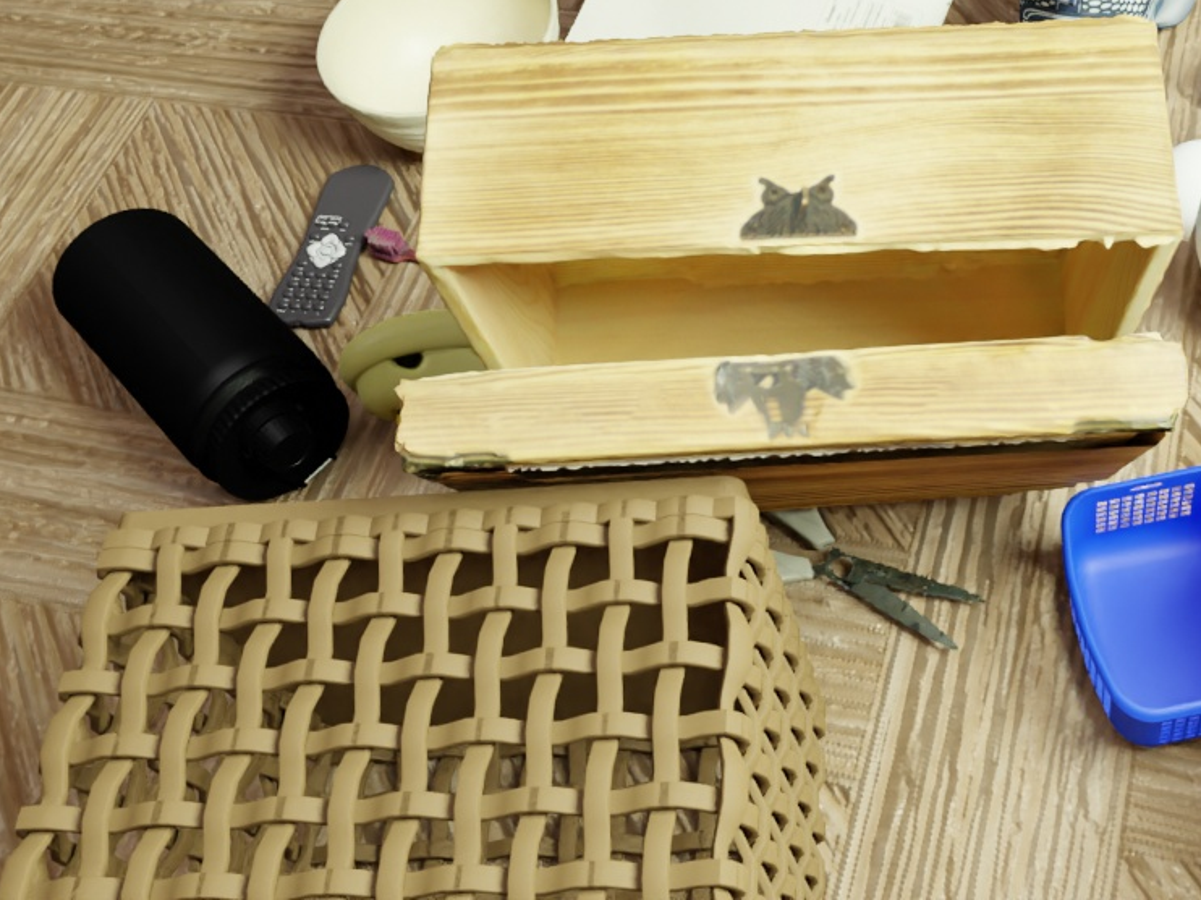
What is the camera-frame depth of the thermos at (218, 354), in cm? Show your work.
Edges: (79, 233), (319, 471)
Actual span parallel to the image plane ~ 18.7 cm
Apparent span = sqrt((319 - 79)**2 + (471 - 233)**2) = 338 px
Focal length ~ 1490 px
Depth = focal length * actual span / apparent span = 1490 * 18.7 / 338 = 82.4 cm
